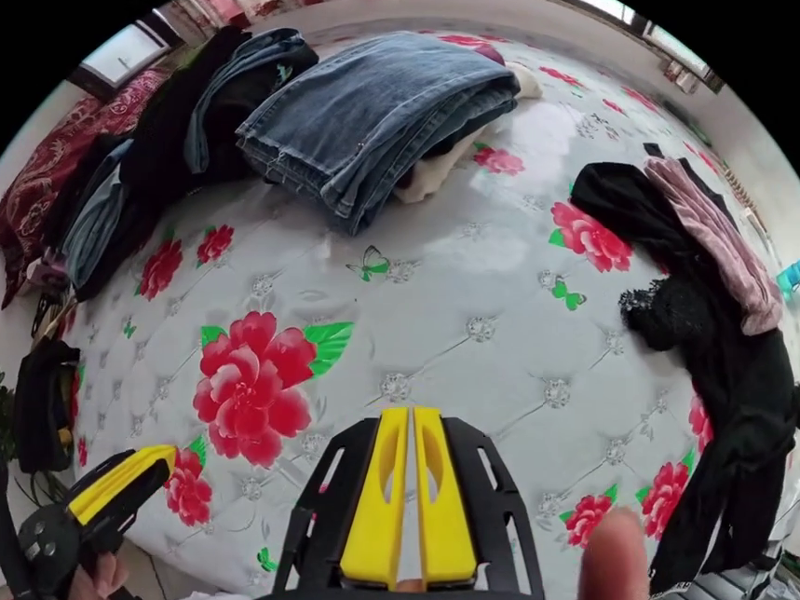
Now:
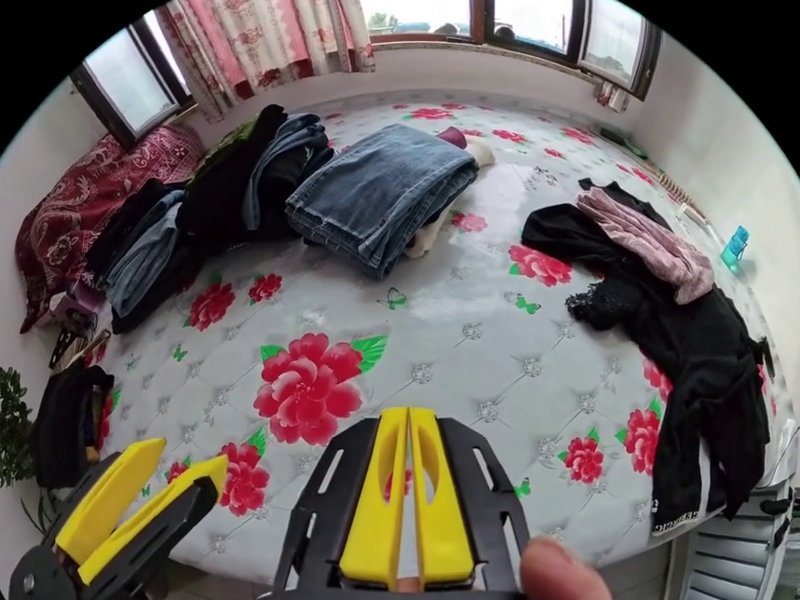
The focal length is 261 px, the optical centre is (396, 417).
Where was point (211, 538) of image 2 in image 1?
[168, 541]
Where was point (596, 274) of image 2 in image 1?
[661, 267]
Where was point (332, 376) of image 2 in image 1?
[276, 378]
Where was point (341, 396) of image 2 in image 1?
[286, 407]
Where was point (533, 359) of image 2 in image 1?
[561, 380]
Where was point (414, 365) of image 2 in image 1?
[386, 373]
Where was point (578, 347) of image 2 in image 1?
[624, 369]
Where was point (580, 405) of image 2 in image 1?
[606, 453]
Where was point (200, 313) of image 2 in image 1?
[150, 278]
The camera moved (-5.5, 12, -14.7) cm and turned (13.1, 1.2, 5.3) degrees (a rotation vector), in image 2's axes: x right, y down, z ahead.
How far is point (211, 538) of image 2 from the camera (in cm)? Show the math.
In image 1: (168, 541)
Lens distortion: too large to triangulate
Estimated depth ≈ 45.3 cm
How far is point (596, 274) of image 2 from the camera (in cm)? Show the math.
In image 1: (661, 267)
Lens distortion: too large to triangulate
Estimated depth ≈ 50.8 cm
